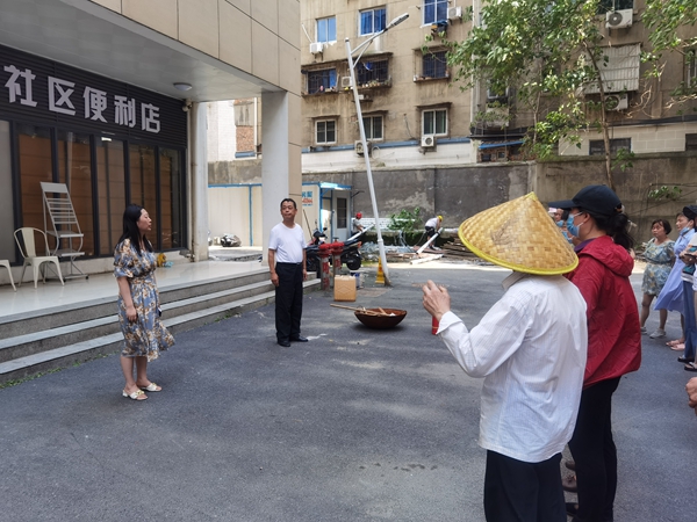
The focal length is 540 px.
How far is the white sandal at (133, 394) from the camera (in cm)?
462.8
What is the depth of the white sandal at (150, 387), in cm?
481.8
